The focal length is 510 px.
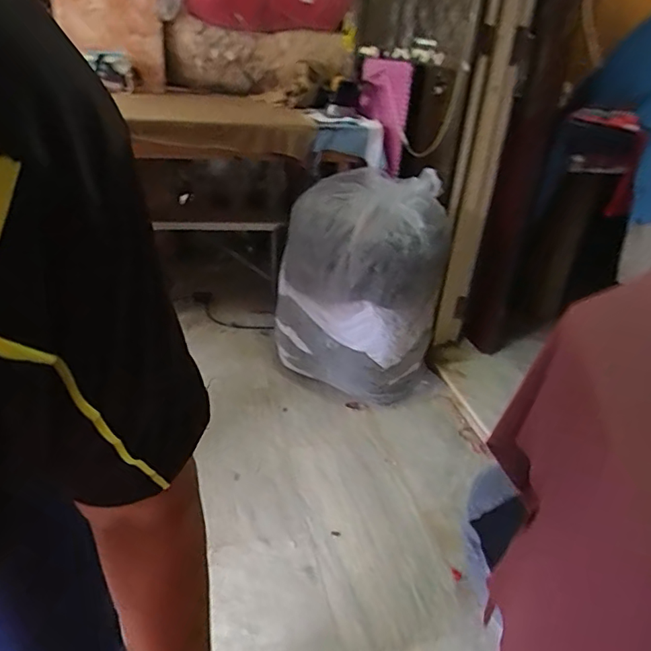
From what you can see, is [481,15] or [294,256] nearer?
[481,15]

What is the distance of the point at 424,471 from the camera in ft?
4.770

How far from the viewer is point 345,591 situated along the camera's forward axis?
1.098 metres

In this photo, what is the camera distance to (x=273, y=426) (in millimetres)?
1571

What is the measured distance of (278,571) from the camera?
1.139m

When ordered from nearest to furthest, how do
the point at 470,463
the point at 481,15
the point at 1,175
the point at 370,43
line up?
the point at 1,175
the point at 481,15
the point at 470,463
the point at 370,43

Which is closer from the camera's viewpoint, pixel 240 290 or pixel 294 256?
pixel 294 256

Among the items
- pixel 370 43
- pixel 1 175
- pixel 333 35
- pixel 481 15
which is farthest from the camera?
pixel 333 35

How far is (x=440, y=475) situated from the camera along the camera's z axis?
144.8 centimetres

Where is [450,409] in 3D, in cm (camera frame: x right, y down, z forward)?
(42.1, 28.3, 170.5)

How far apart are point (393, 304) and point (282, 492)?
1.970 feet

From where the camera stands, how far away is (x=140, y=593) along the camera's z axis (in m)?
0.325

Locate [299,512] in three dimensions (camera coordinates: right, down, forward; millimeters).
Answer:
(-66, 477, 1285)

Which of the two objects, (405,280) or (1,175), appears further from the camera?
(405,280)

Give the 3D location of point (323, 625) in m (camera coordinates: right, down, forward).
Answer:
(-0.003, 0.614, 1.034)

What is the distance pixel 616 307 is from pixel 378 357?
39.25 inches

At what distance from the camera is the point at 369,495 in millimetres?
1347

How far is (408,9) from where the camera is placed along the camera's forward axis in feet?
5.236

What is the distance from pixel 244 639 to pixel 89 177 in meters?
1.089

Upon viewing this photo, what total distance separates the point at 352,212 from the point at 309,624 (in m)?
1.080

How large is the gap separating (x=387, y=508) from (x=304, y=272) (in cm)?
71.9

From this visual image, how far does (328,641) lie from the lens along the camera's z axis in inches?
39.53

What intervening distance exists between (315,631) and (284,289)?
3.205 feet
